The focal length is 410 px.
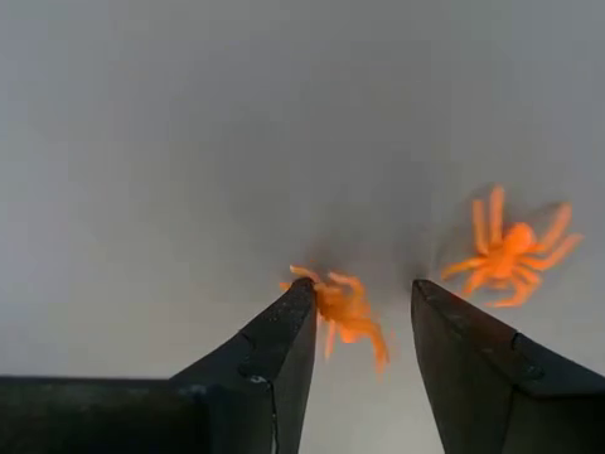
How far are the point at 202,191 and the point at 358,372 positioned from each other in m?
0.08

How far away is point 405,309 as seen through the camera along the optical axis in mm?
118

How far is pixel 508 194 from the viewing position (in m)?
0.10

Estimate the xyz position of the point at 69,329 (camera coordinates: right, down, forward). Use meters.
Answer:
(-0.071, 0.032, 0.126)

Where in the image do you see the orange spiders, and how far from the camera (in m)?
(512, 257), 0.106 m

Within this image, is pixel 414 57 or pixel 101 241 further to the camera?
pixel 101 241

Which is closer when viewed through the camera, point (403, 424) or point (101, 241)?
point (101, 241)

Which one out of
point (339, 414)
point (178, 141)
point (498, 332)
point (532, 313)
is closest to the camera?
point (498, 332)

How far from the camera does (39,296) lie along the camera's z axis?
4.73 inches

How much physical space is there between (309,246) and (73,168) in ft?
0.20

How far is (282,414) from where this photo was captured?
0.07m

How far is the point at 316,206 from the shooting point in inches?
4.01

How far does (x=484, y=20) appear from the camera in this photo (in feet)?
0.26

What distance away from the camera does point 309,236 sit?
0.11 m

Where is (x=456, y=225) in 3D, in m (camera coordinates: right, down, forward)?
(0.039, 0.000, 0.103)

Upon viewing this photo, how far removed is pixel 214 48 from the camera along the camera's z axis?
0.278 feet

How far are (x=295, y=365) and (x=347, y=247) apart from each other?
3.9 centimetres

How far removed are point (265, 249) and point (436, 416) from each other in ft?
0.19
